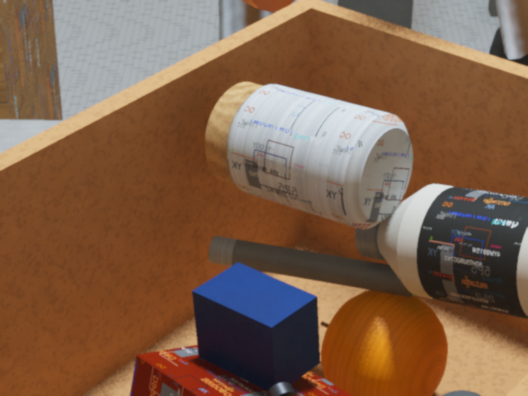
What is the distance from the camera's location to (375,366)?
0.707m

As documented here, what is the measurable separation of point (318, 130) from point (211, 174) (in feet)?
0.426

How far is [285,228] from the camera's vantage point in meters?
0.880

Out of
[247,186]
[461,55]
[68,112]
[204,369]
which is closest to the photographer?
[204,369]

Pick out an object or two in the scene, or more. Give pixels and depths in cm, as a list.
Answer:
- jar (310, 153): 67.6 cm
- marker (307, 265): 73.1 cm

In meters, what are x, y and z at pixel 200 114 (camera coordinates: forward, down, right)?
(0.763, -0.048, -0.036)

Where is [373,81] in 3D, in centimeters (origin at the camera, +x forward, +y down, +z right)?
(80.9, -7.0, 6.6)

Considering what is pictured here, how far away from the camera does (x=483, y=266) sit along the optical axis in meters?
0.651

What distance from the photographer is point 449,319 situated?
0.827 meters

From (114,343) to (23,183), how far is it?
0.471ft

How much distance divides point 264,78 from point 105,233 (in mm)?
144

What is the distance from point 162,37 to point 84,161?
101.99 inches

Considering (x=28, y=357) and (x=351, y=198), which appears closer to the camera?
(x=351, y=198)

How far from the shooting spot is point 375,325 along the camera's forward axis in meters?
0.711

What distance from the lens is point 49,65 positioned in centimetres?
219.6

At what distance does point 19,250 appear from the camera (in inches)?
26.81

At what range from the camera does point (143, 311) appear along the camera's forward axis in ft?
2.574

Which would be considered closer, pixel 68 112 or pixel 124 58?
pixel 68 112
